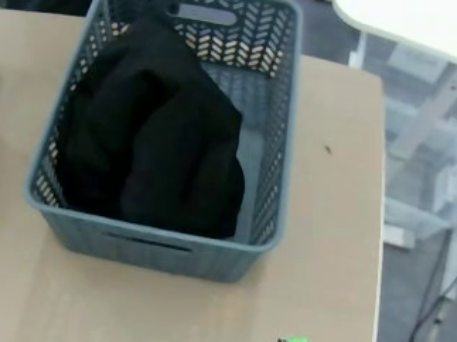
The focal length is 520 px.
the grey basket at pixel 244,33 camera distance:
0.572 m
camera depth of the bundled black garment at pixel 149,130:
0.419 m
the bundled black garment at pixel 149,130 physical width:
0.162 m
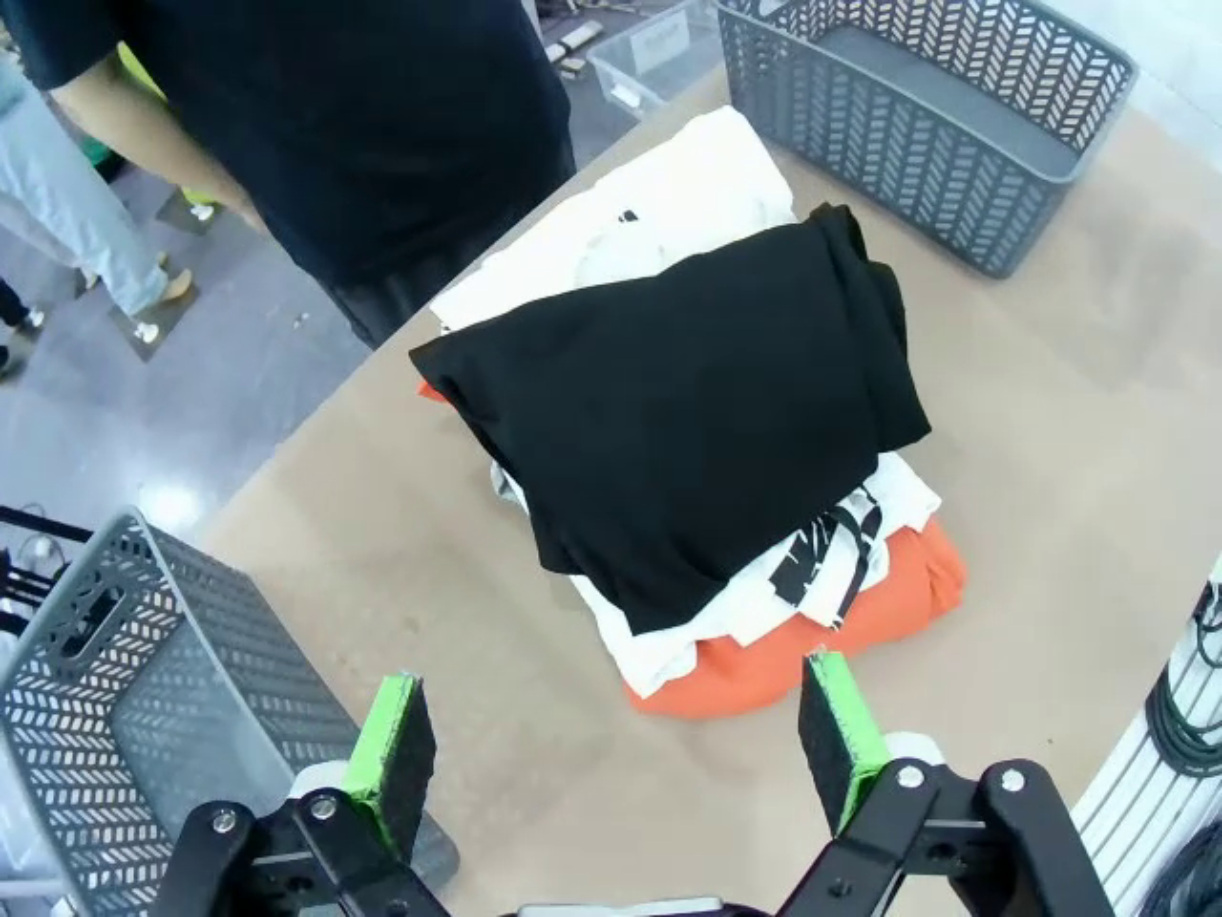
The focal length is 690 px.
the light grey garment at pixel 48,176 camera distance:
1.187 m
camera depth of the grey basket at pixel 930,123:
0.382 m
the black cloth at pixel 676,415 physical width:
0.136 m
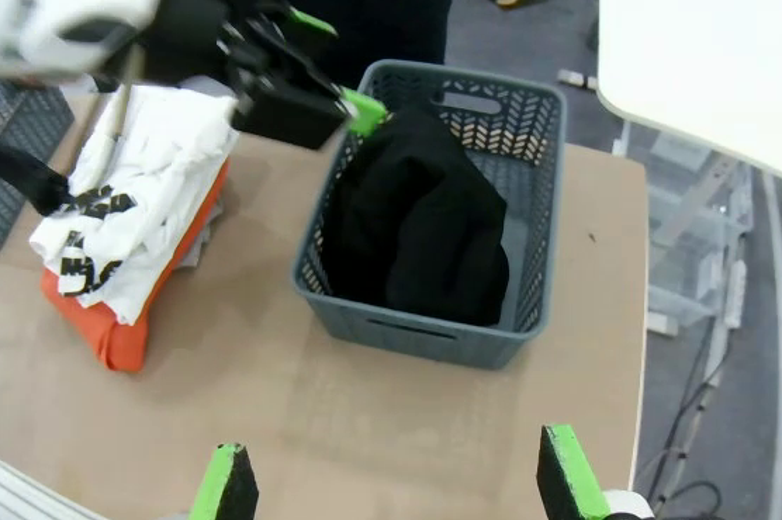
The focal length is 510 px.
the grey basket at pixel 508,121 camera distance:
0.572 m
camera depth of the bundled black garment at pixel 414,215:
0.419 m
